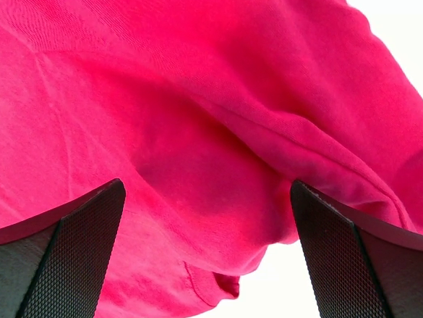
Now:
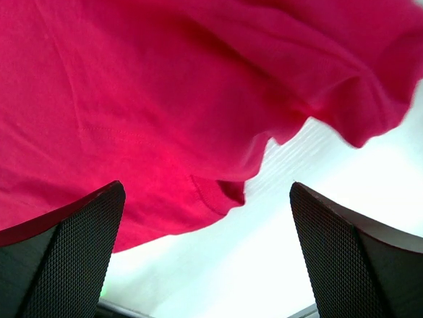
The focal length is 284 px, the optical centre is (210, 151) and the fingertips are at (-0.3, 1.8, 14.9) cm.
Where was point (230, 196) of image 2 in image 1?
[223, 288]
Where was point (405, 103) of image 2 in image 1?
out of view
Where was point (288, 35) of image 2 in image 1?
[312, 147]
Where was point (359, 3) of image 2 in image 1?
[382, 116]
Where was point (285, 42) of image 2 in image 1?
[309, 153]
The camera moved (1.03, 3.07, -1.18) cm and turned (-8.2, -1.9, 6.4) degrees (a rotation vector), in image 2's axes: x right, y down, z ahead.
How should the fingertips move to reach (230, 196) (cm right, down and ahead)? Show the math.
In image 1: (223, 288)
Lens distortion: small
Corrected for the turn = (223, 288) rotated by (8.2, 1.9, -6.4) degrees = (244, 239)
Parallax in y = 239 − 196 = 43 px
Pixels from centre = 239 − 151 = 88 px
Depth = (focal length × move down − pixels from centre × move ahead) ÷ parallax = (284 × 3.07 − 88 × (-1.18)) ÷ 43 = (871.88 − (-103.84)) ÷ 43 = 975.72 ÷ 43 = 22.7 cm
Right of the camera = (x − centre x) × depth ÷ focal length = (230 − 210) × 22.7 ÷ 284 = 1.6 cm
Down from the camera = (y − centre y) × depth ÷ focal length = (196 − 151) × 22.7 ÷ 284 = 3.6 cm
Offset = (right, down, depth) − fingertips = (1.6, 3.6, 22.7) − (-0.3, 1.8, 14.9) = (1.9, 1.8, 7.8) cm
Between the fingers? no
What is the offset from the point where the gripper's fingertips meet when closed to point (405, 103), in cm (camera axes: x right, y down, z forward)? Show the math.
In image 1: out of view, so can't triangulate
Depth ≈ 14.3 cm
Right of the camera = (x − centre x) × depth ÷ focal length = (405 − 210) × 14.3 ÷ 284 = 9.8 cm
Down from the camera = (y − centre y) × depth ÷ focal length = (103 − 151) × 14.3 ÷ 284 = -2.4 cm
Offset = (right, down, depth) − fingertips = (9.8, -2.4, 14.3) − (-0.3, 1.8, 14.9) = (10.1, -4.2, -0.6) cm
Between the fingers? no
